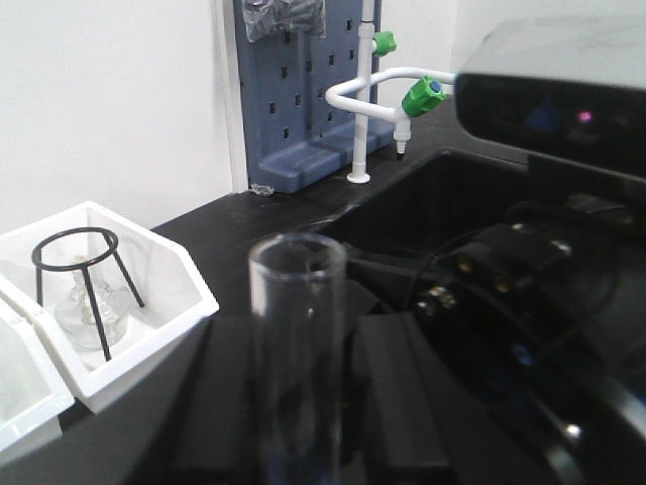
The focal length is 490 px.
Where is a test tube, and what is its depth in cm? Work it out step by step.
Pixel: (299, 344)
Edges: (252, 359), (342, 359)
Span in the image = 342 - 252 = 90 px
Real span ≈ 1.8 cm
Distance from the camera = focal length * real span / span in the image = 490 * 1.8 / 90 = 9.8 cm
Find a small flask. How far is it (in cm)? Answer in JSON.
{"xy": [86, 307], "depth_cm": 51.6}
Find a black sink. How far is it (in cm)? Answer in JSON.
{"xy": [443, 202], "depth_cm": 110.9}
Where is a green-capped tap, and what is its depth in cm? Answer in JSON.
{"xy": [422, 97], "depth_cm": 65.4}
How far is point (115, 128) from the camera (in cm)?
69.5
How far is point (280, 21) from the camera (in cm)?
73.8
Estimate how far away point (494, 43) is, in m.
0.164
